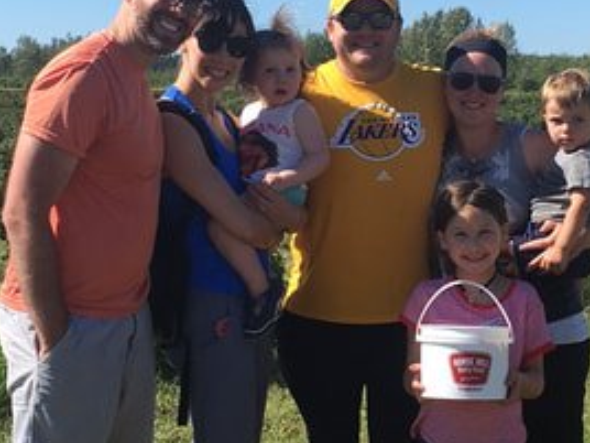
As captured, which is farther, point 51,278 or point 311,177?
point 311,177

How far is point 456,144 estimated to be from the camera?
126 inches

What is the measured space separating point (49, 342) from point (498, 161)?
4.87 feet

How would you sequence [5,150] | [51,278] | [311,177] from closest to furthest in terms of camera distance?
[51,278] < [311,177] < [5,150]

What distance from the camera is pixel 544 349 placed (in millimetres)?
2877

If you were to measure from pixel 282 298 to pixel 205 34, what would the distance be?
35.6 inches

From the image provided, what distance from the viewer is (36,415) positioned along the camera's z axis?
2553 mm

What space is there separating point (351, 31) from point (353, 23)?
29 mm

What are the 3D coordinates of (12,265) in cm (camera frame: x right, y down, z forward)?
(-71, 11, 251)

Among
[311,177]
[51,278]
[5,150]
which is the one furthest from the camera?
[5,150]

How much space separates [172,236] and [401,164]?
2.53ft

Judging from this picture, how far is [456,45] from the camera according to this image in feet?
10.3

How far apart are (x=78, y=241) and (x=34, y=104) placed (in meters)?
0.36

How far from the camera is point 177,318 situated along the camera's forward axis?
2804mm

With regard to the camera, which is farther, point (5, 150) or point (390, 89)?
point (5, 150)

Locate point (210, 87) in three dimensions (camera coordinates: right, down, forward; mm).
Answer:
(-240, -381, 2787)

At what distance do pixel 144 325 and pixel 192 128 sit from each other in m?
0.55

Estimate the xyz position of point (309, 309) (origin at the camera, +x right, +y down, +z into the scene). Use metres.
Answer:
(0.05, 0.28, 3.20)

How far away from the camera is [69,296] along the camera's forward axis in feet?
8.40

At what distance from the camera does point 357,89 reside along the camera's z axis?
3.16 metres

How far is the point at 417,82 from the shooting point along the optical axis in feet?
10.5

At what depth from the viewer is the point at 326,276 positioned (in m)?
3.15
